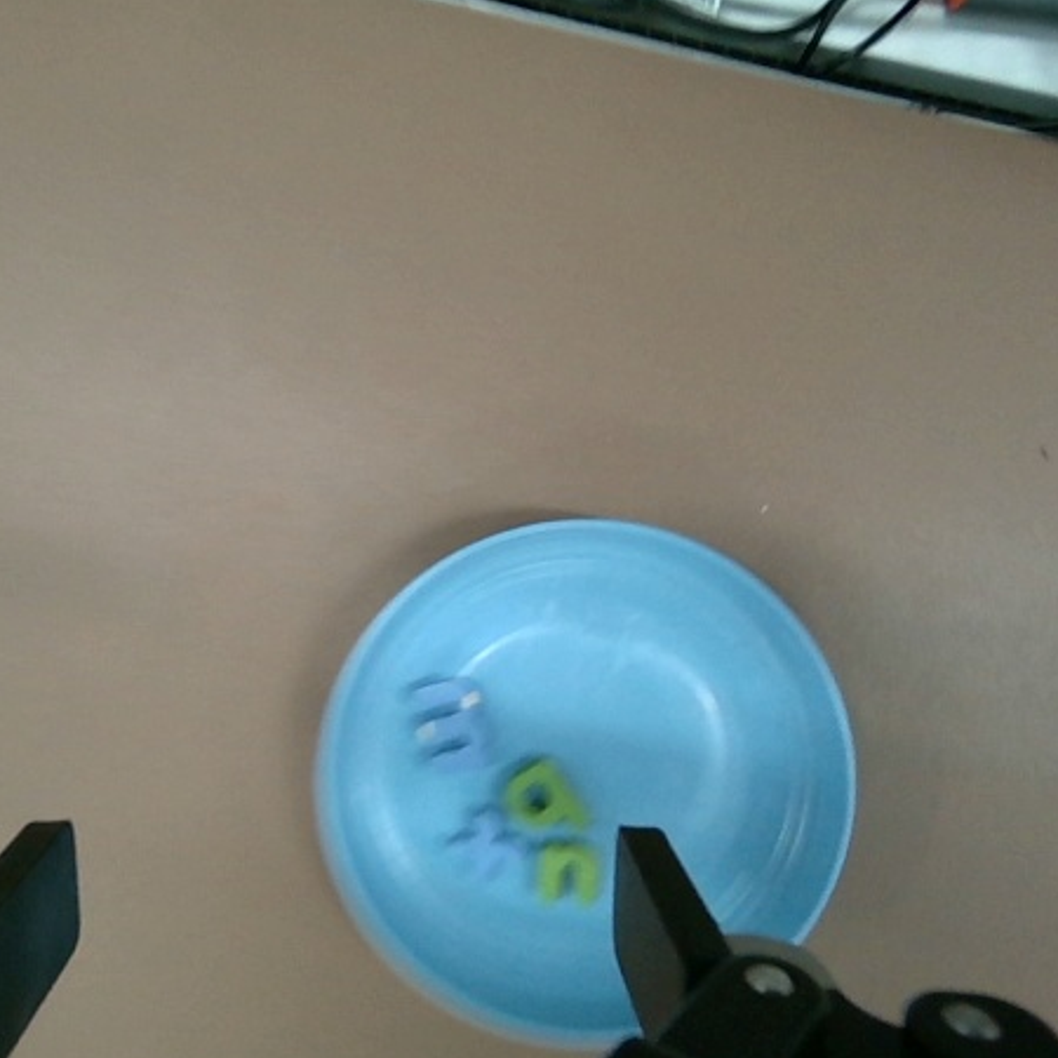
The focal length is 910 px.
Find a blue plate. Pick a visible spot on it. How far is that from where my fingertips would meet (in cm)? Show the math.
Where the fingertips would meet: at (345, 876), depth: about 16.4 cm
Blue plate: at (574, 680), depth: about 36.4 cm
Ahead = object depth - fingertip depth = 36.4 - 16.4 = 20.0 cm
Right of the fingertips: about 7.9 cm
Down from the fingertips: about -0.3 cm
Total distance = sqrt(ahead^2 + right^2 + down^2) = sqrt(20.0^2 + 7.9^2 + (-0.3)^2) = 21.5 cm
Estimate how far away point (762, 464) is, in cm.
36.2
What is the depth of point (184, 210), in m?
0.374
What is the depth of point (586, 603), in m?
0.358
